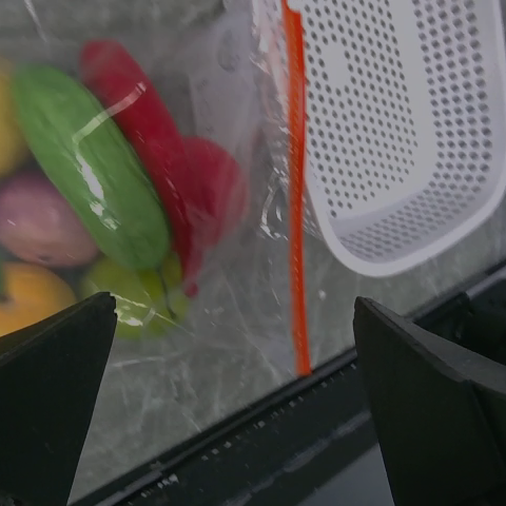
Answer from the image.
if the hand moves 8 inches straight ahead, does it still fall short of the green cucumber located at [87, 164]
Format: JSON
{"estimate": false}
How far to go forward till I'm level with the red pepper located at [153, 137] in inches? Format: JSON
{"estimate_in": 4.6}
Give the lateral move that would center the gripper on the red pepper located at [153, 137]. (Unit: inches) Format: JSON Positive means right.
{"right_in": -2.0}
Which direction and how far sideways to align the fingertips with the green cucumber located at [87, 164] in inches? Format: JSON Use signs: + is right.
{"right_in": -3.1}
